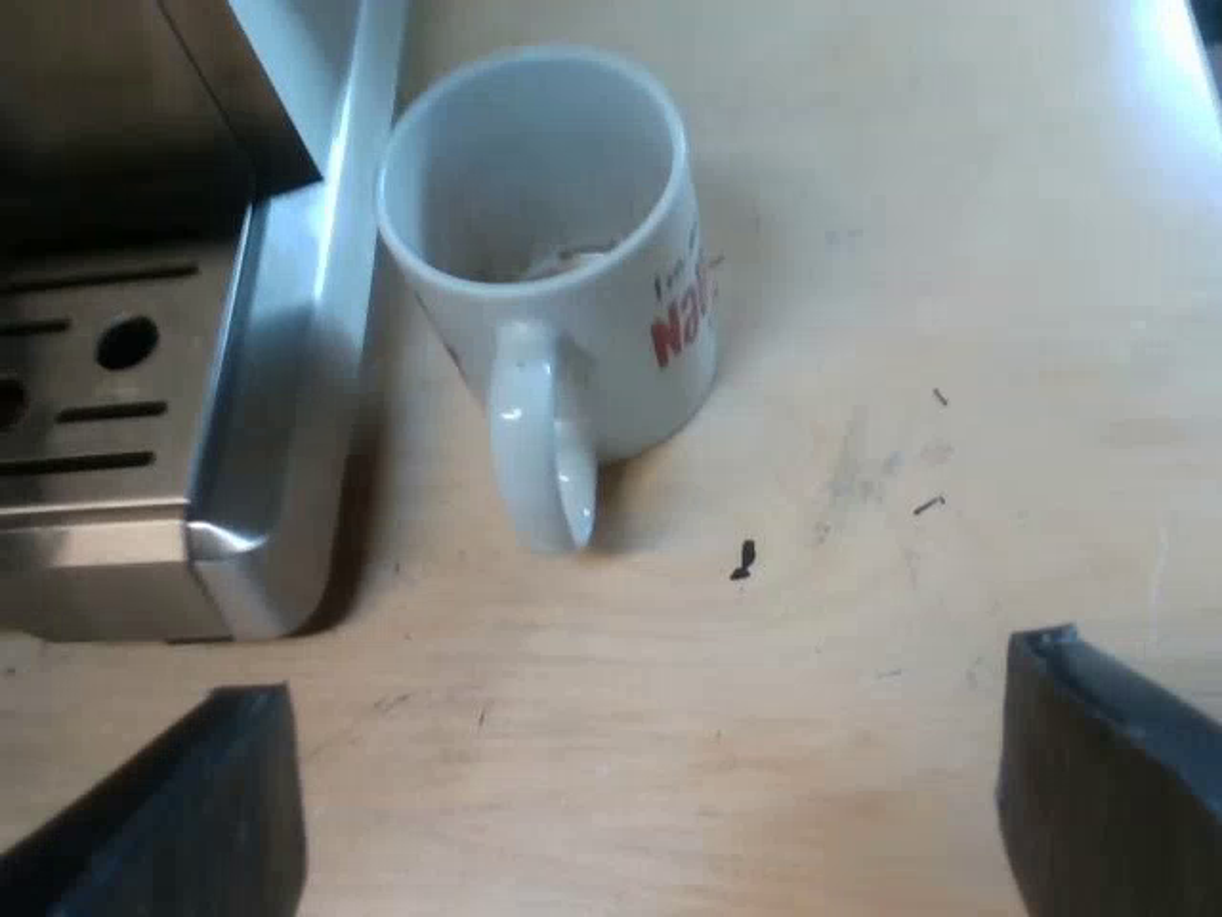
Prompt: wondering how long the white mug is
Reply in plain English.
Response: That's around 119 millimeters.

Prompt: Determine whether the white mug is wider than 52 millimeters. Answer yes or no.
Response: Yes

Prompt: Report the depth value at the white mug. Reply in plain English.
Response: It's about 358 millimeters away.

